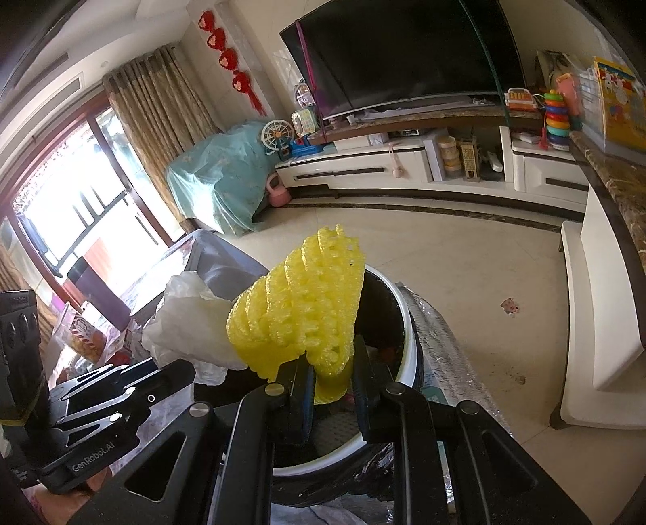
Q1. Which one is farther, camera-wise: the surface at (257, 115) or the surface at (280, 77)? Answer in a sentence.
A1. Between the surface at (257, 115) and the surface at (280, 77), the object deeper in the scene is the surface at (257, 115).

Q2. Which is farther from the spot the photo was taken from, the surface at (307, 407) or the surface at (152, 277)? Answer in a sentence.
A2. Of the surface at (307, 407) and the surface at (152, 277), the more remote from the camera is the surface at (152, 277).

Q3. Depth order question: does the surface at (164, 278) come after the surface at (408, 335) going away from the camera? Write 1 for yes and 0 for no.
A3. 1

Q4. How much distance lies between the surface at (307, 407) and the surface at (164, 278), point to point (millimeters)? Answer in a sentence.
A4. Taking depth into account, the surface at (307, 407) and the surface at (164, 278) are 458 mm apart.

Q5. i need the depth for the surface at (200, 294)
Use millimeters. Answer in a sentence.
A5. The surface at (200, 294) appears at a camera distance of 151 mm.

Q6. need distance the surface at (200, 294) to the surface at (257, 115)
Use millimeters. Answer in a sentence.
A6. distance from the surface at (200, 294) to the surface at (257, 115) is roughly 2110 mm

